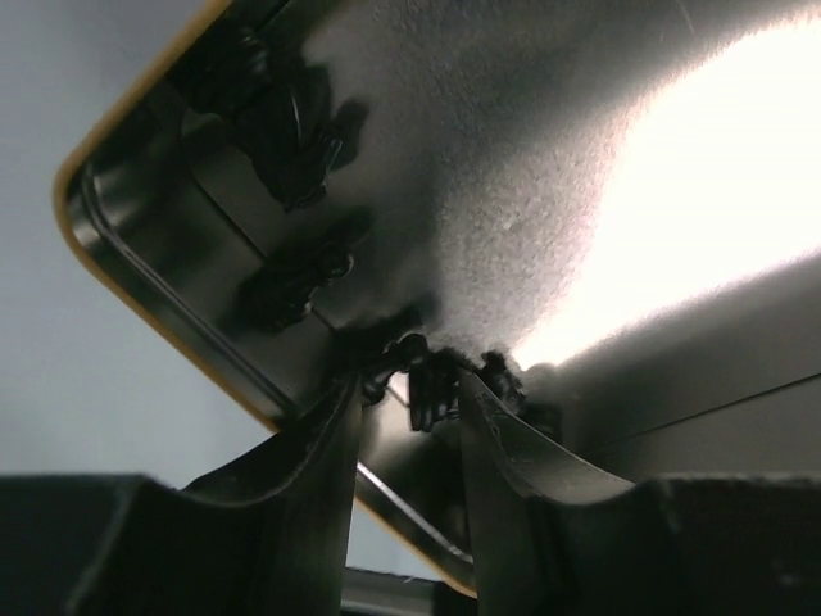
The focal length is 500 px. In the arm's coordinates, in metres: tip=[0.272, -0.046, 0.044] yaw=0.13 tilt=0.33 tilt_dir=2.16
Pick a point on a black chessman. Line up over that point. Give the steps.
Black chessman: pixel (418, 372)
Going straight down, the gripper lands at: (416, 337)
Gap right in the picture ≈ 0.000 m
Gap up in the picture ≈ -0.015 m
Picture right, in the arm's axes = (cos(yaw), sin(yaw)) = (cos(0.13), sin(0.13)) = (0.992, 0.130)
Picture up, in the arm's axes = (-sin(yaw), cos(yaw)) = (-0.130, 0.992)
Move = gap right × picture right + gap up × picture up = 0.000 × (0.992, 0.130) + (-0.015) × (-0.130, 0.992) = (0.002, -0.015) m
Goal = tip + move = (0.272, -0.046) + (0.002, -0.015) = (0.274, -0.061) m
Distance to move = √(0.002² + (-0.015)²) = 0.015 m
Lined up to begin with (within 0.02 m)? 0.015 < 0.02, so yes
